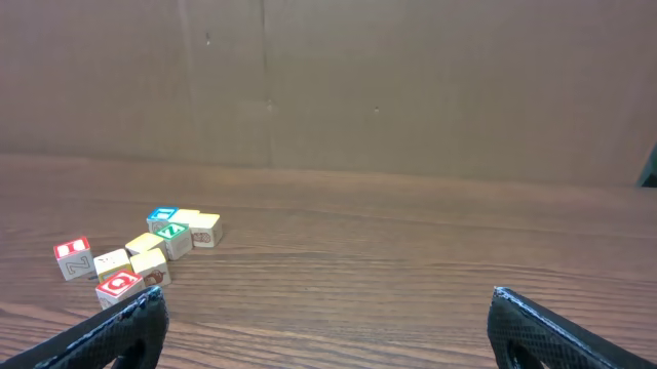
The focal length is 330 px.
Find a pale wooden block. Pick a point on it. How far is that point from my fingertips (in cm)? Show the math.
Where the fingertips would meet: at (324, 305), depth ≈ 9.5 cm
Pale wooden block: at (74, 256), depth ≈ 35.7 cm
Forward = object depth - fingertip depth = 35.7 - 9.5 = 26.2 cm
Right of the fingertips ≈ -27.2 cm
Down from the fingertips ≈ 4.5 cm
Distance = √(forward² + right² + down²) = √(26.2² + (-27.2)² + 4.5²) = 38.0 cm
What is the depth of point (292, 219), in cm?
48.2
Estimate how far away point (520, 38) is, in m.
0.514
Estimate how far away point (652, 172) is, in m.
0.585
